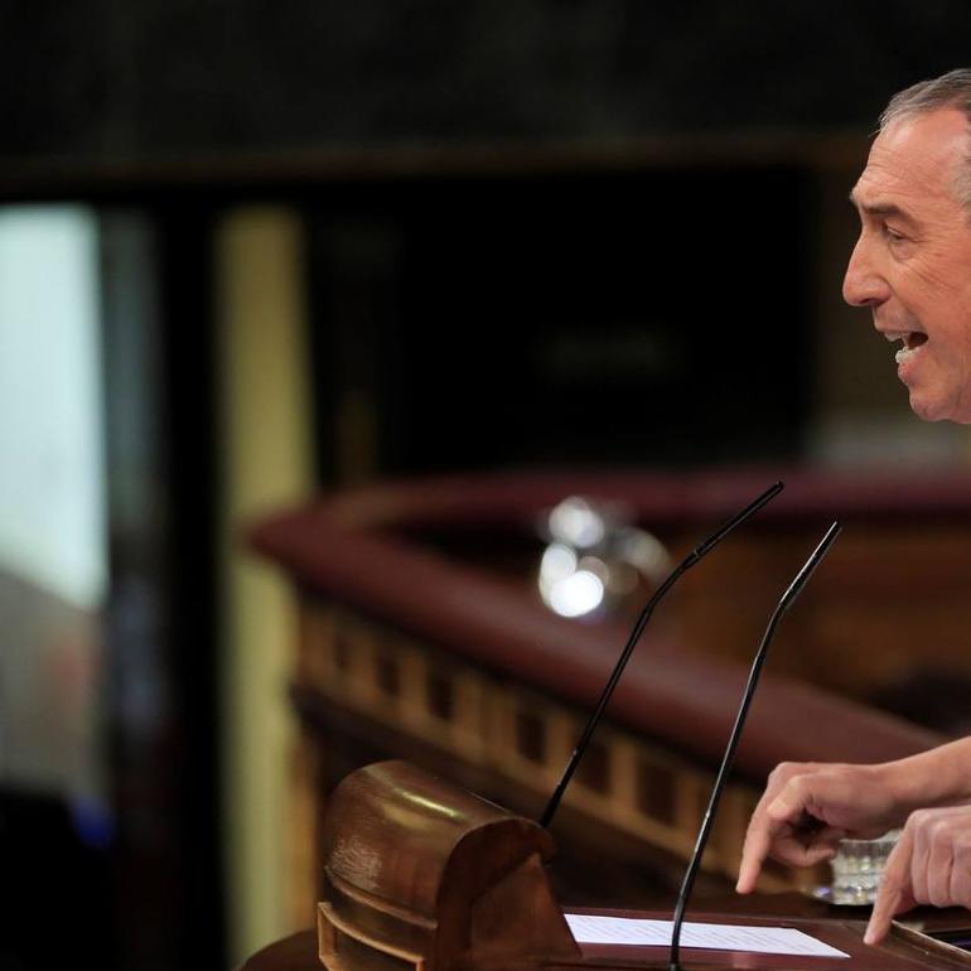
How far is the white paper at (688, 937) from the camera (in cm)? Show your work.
Endpoints: (568, 929), (834, 946)
Actual size ≈ 18.0 cm
Apparent size = √((834 - 568)² + (946 - 929)²) = 267 px
Focal length ≈ 13110 px
Depth = focal length × actual size / apparent size = 13110 × 18.0 / 267 = 883.8 cm
